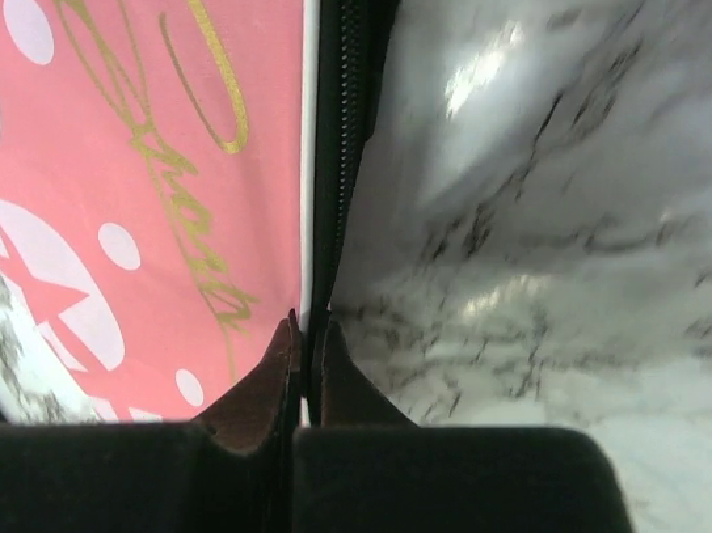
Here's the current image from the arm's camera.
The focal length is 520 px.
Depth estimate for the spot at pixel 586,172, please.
Approximately 11.3 cm
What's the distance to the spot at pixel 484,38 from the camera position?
Approximately 10.8 cm
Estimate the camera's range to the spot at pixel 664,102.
Approximately 10.0 cm
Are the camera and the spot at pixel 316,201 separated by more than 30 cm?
No
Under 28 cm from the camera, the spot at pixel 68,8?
Yes
